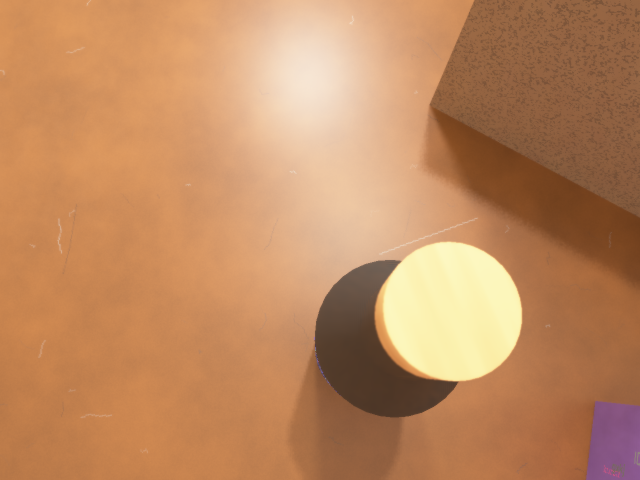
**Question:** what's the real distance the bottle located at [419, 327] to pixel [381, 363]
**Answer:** ~1.7 inches

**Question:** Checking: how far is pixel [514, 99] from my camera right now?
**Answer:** ~12.8 inches

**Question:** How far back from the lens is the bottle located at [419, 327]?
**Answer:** ~4.5 inches

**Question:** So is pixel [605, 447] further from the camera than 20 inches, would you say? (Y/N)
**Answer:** N

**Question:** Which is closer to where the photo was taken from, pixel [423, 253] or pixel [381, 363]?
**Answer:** Pixel [423, 253]

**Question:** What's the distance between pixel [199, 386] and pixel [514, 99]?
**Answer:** ~10.3 inches

